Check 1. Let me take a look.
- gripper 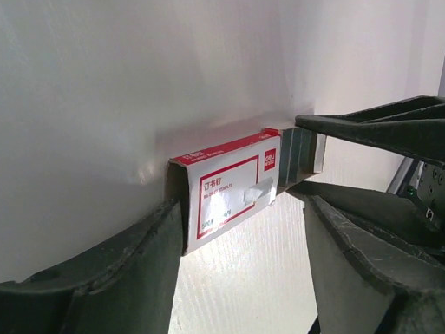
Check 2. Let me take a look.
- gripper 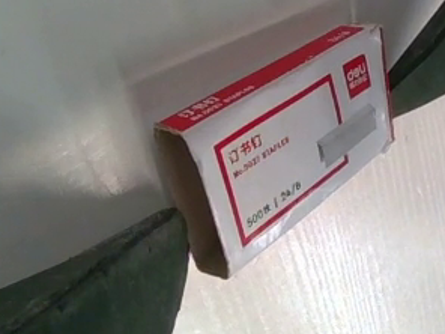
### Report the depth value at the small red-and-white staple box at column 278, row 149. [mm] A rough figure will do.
161mm

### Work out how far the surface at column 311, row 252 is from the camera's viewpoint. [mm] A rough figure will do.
197mm

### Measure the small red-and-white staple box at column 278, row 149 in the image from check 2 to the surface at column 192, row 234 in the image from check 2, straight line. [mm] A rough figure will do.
28mm

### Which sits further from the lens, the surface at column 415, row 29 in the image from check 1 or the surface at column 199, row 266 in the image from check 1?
the surface at column 415, row 29 in the image from check 1

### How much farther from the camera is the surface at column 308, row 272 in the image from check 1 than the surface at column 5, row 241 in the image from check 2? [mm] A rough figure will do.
182mm

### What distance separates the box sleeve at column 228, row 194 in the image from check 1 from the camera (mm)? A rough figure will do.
167mm

